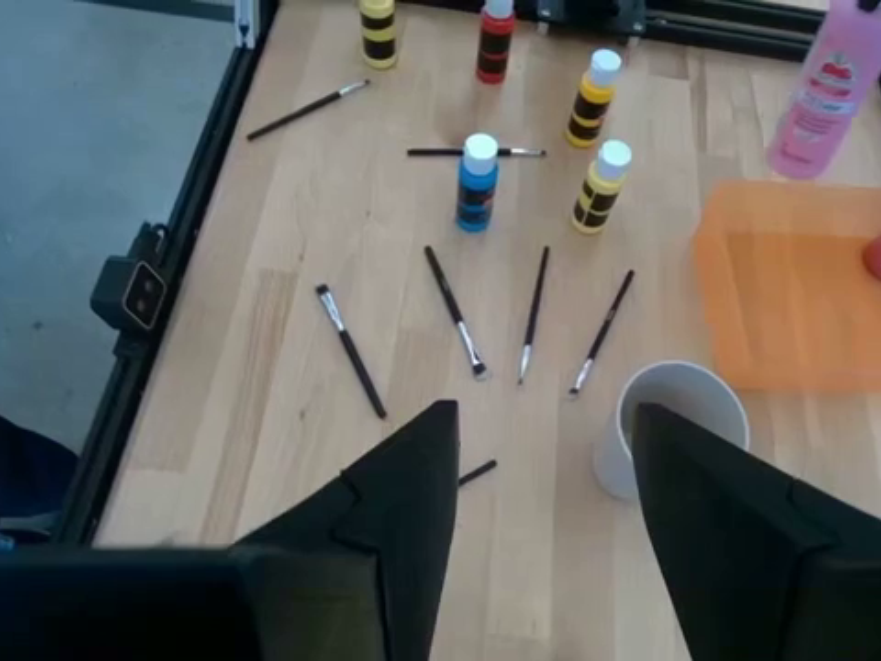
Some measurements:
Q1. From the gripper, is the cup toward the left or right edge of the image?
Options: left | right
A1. right

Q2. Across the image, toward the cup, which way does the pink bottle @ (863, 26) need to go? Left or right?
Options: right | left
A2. left

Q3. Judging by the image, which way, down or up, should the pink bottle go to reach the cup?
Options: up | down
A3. down

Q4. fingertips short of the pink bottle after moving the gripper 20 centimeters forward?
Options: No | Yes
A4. Yes

